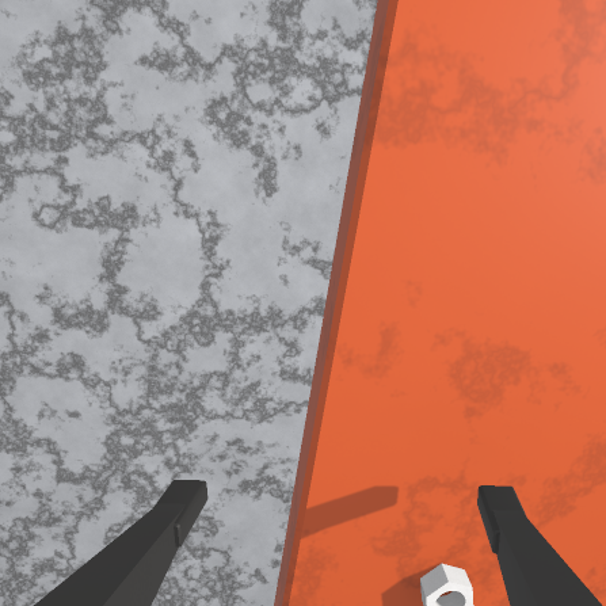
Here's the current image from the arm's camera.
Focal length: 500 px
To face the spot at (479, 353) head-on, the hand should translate 4.1 centimeters right and 3.8 centimeters up.
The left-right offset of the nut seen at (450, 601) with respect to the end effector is 3.6 centimeters right.
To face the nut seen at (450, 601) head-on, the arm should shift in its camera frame down.
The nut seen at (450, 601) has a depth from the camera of 17.4 centimeters.
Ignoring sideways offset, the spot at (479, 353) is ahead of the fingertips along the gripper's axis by 1.6 centimeters.
